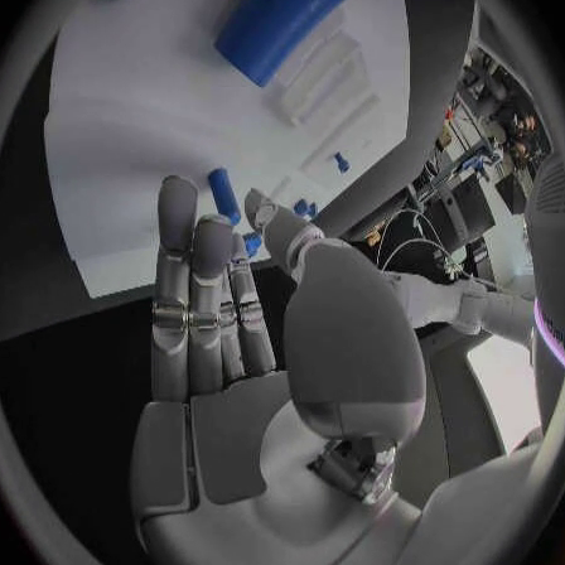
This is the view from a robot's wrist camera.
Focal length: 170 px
**Estimate depth: pixel x=256, y=158.**
13.8 centimetres, roughly.

**Depth of pixel x=351, y=160 from the viewer?**
The camera is 20.7 centimetres from pixel x=351, y=160.

**what is distance of pixel x=360, y=167 to the camera**
I'd estimate 24.0 centimetres.

**Please tell me the depth of pixel x=360, y=111 as seen from the camera.**
13.1 centimetres.

**Pick the farther one: pixel x=342, y=207 or pixel x=291, y=148.**
Pixel x=342, y=207 is further.

**For this image, determine the depth of pixel x=324, y=141.**
Maybe 15.8 centimetres.

**Pixel x=342, y=207 and pixel x=351, y=160: distance?**
About 20.0 centimetres, straight-line.

